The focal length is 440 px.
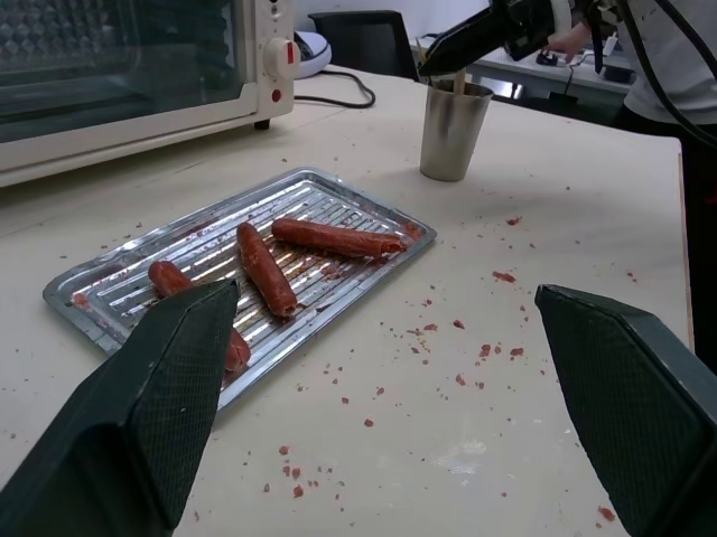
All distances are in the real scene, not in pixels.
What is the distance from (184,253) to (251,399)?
0.127 metres

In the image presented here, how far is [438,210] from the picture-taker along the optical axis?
14.90 inches

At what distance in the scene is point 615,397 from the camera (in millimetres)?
74

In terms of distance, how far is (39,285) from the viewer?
0.826ft

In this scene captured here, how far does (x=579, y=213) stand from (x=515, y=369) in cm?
23.4

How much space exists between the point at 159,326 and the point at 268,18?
0.442 m

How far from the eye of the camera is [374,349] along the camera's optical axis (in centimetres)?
23.5

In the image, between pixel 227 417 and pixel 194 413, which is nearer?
pixel 194 413

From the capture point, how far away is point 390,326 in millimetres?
251

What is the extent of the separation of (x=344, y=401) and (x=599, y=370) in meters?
0.144

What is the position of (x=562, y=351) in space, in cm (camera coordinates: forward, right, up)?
(9.3, 4.3, -1.7)

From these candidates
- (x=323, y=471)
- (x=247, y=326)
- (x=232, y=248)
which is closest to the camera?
(x=323, y=471)

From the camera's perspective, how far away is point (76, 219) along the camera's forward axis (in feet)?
1.042

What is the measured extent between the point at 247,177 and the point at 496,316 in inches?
9.90

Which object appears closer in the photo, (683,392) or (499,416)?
(683,392)

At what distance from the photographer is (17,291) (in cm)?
24.6

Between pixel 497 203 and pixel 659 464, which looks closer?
pixel 659 464

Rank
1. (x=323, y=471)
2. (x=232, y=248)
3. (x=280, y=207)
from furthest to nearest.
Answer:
1. (x=280, y=207)
2. (x=232, y=248)
3. (x=323, y=471)

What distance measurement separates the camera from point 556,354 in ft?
0.316

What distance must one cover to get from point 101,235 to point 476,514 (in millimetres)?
284

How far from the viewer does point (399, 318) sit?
10.14 inches

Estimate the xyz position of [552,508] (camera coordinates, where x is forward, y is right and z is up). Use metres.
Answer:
(0.171, 0.076, -0.092)

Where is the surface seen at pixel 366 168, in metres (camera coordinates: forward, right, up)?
(0.445, 0.010, 0.104)
